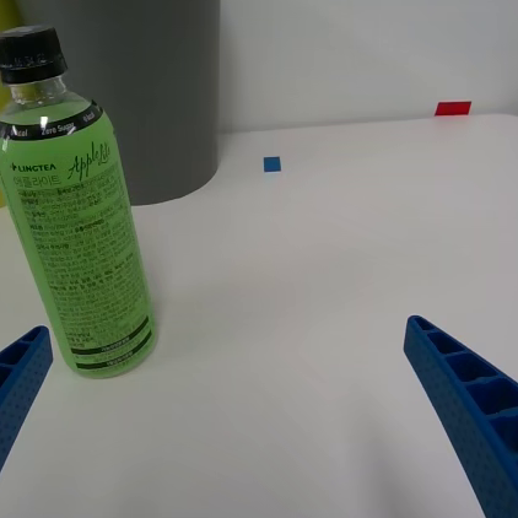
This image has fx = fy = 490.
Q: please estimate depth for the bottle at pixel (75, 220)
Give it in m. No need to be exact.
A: That's 0.24 meters.
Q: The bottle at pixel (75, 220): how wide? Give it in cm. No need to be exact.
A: I'd say 6 centimeters.
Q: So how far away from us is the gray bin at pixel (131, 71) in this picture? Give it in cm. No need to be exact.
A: Roughly 41 centimeters.
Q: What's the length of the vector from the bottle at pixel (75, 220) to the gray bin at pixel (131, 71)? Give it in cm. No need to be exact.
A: They're about 21 centimeters apart.
